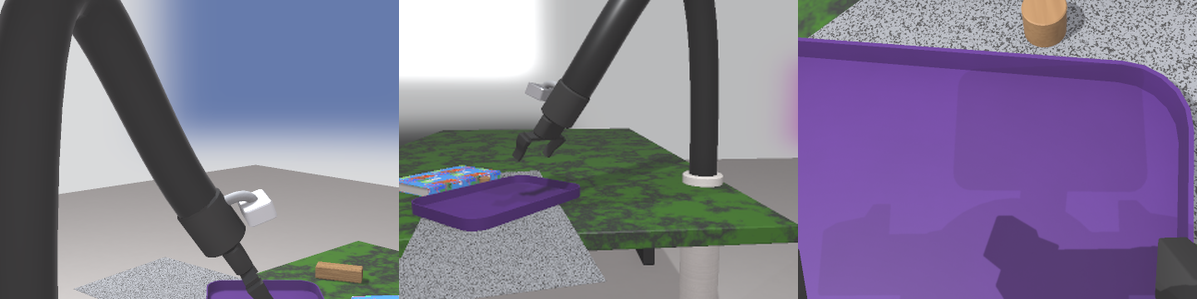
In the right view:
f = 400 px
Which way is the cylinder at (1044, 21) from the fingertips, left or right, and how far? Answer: 1.0 in to the right.
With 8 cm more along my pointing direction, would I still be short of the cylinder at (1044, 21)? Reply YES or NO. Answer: YES.
